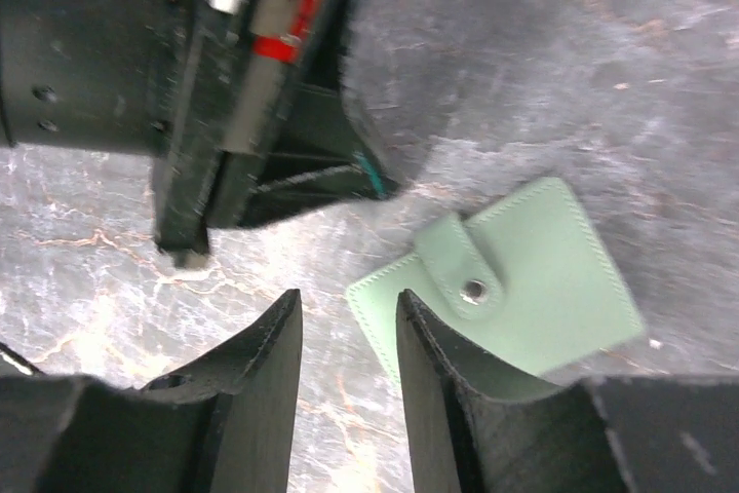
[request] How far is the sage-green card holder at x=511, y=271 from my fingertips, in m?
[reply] about 0.07m
